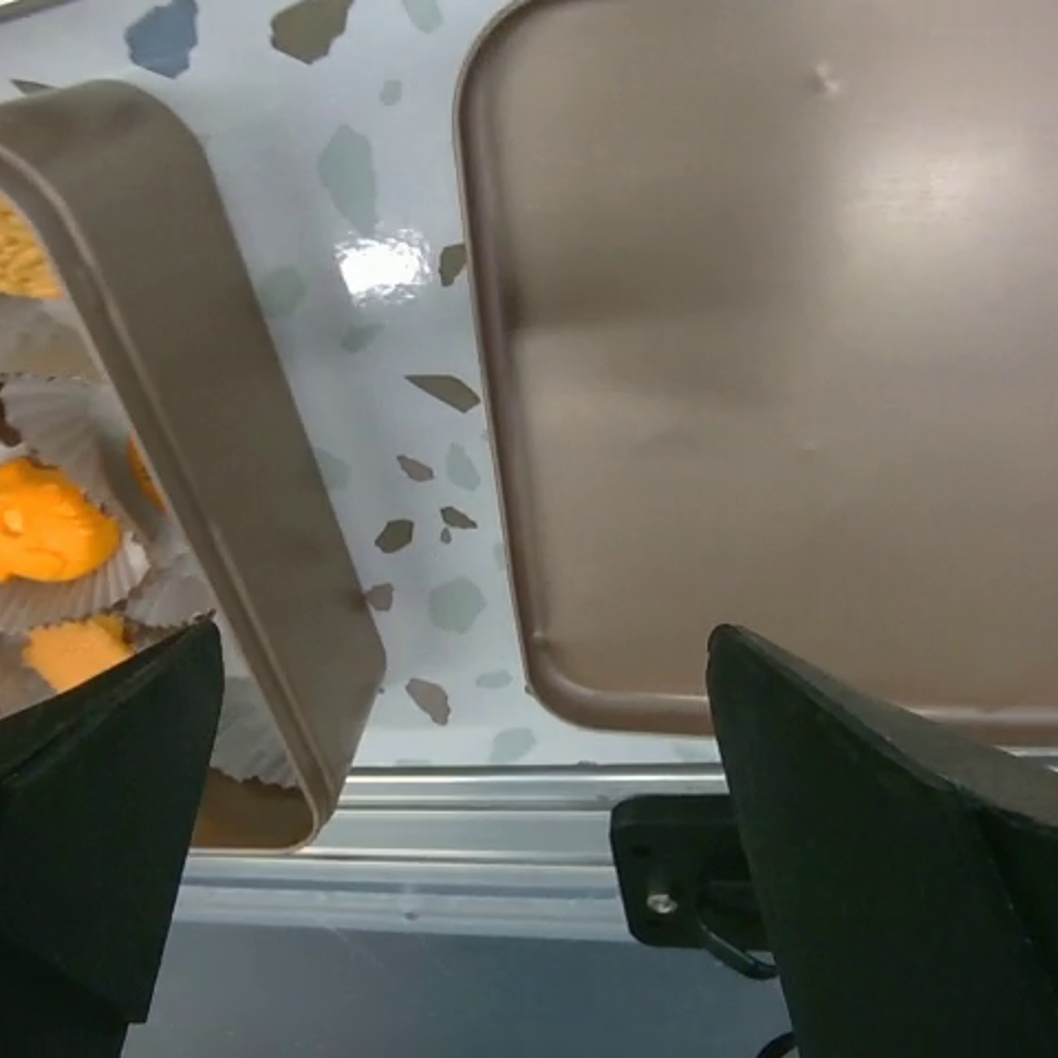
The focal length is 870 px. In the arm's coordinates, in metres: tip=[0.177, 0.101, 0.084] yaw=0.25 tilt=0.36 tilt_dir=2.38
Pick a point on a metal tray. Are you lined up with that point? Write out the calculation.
Metal tray: pixel (814, 258)
Spot straight below the gripper: (529, 447)
Error right in the picture ≈ 0.057 m
Error up in the picture ≈ 0.049 m
Picture right, in the arm's axes = (cos(yaw), sin(yaw)) = (cos(0.25), sin(0.25)) = (0.969, 0.247)
Picture up, in the arm's axes = (-sin(yaw), cos(yaw)) = (-0.247, 0.969)
Move = error right * picture right + error up * picture up = 0.057 * (0.969, 0.247) + 0.049 * (-0.247, 0.969) = (0.043, 0.062) m
Goal = tip + move = (0.177, 0.101) + (0.043, 0.062) = (0.220, 0.163) m
Distance to move = sqrt(0.043^2 + 0.062^2) = 0.075 m
Lined up (within 0.02 m)? 0.075 >= 0.02, so no
